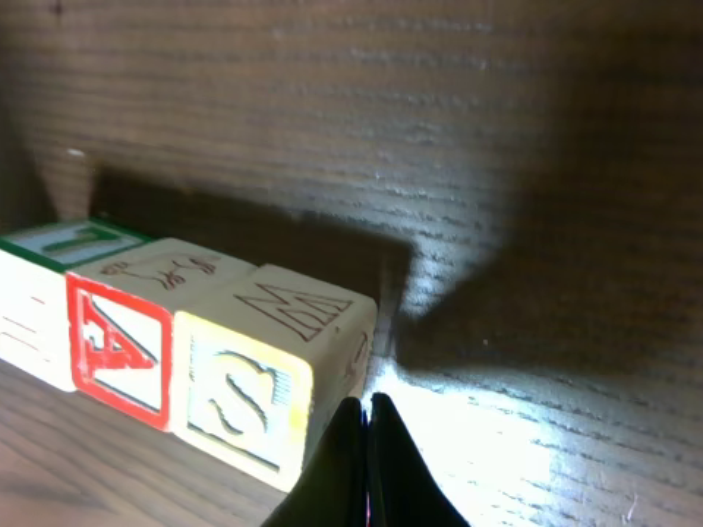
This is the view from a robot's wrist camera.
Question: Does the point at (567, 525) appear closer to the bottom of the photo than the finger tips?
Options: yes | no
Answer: yes

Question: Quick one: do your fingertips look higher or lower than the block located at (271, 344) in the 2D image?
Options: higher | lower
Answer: lower

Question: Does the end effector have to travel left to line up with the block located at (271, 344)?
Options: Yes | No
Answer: Yes

